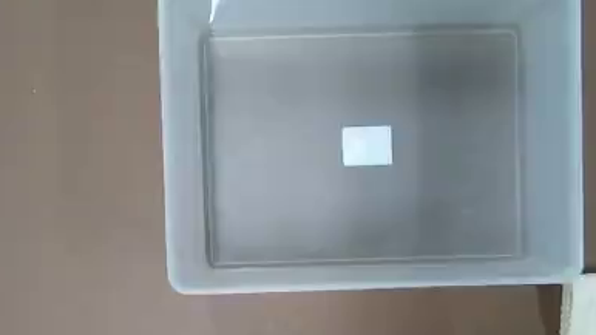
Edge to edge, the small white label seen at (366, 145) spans 4.6 cm.
